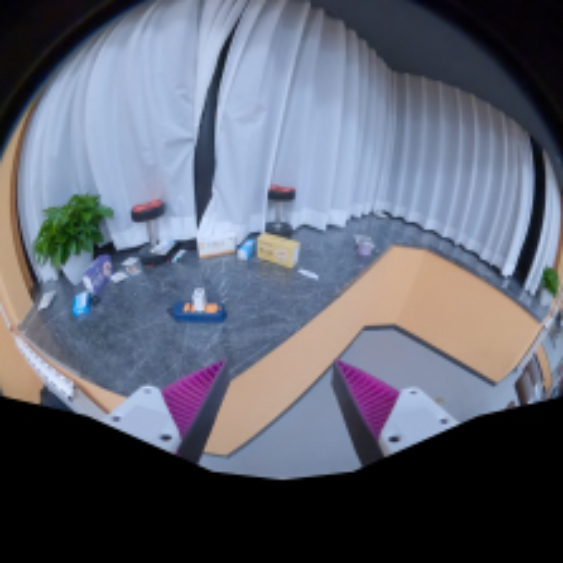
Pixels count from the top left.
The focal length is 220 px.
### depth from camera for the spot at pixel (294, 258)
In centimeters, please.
~91.2 cm

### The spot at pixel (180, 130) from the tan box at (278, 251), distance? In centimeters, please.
~65.9 cm

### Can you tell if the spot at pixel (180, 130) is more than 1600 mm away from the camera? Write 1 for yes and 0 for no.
0

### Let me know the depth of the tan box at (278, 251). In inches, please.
~36.1 in

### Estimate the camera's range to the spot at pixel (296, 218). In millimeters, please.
~1248 mm

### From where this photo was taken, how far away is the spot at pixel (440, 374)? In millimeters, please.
~1374 mm

